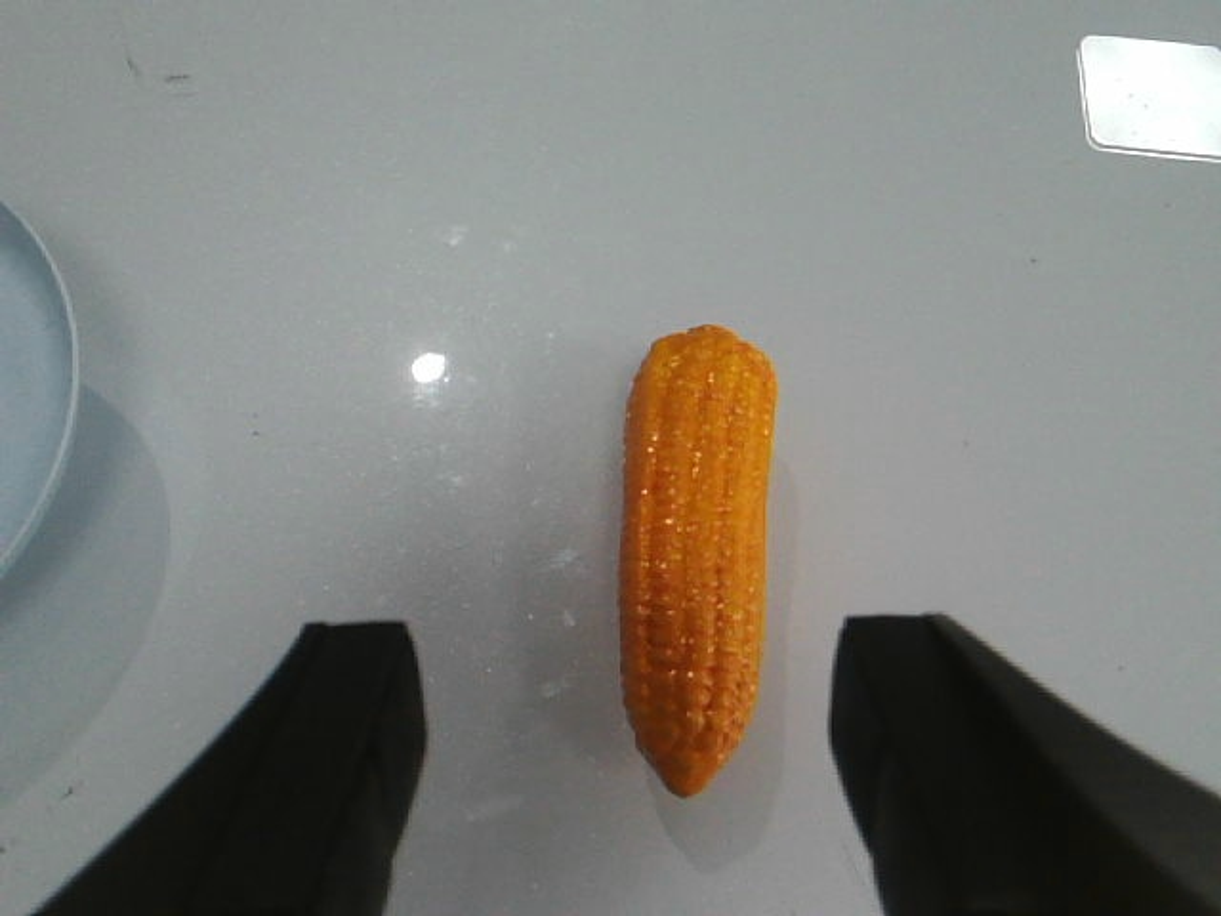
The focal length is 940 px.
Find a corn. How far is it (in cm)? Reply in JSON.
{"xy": [701, 405], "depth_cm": 27.7}
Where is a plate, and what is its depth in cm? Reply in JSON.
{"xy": [41, 371], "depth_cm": 32.9}
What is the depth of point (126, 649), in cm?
28.5
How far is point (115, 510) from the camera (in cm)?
30.6
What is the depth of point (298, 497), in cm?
30.8
